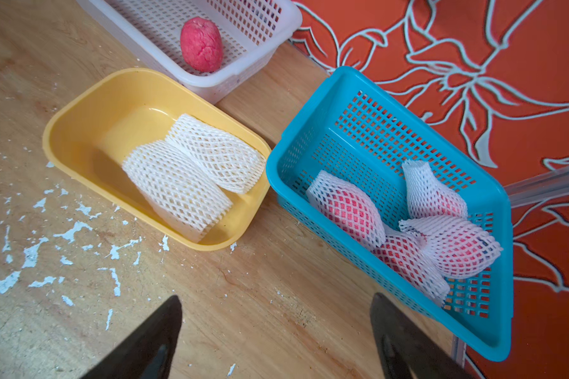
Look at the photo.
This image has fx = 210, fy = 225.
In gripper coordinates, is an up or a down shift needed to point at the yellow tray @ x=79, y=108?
In the tool frame, pointing straight at the yellow tray @ x=79, y=108 requires the gripper to move up.
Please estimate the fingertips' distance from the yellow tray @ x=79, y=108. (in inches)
From the end effector fingertips to the yellow tray @ x=79, y=108 it is 12.4 inches.
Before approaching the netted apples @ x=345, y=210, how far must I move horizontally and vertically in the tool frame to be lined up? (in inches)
In gripper coordinates, pointing the fingers straight at the netted apples @ x=345, y=210 calls for a shift of 3.5 inches to the right and 2.7 inches down.
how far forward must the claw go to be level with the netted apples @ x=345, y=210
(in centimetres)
Projected onto the approach axis, the distance from the fingertips to the netted apples @ x=345, y=210 comes to 17.8 centimetres.
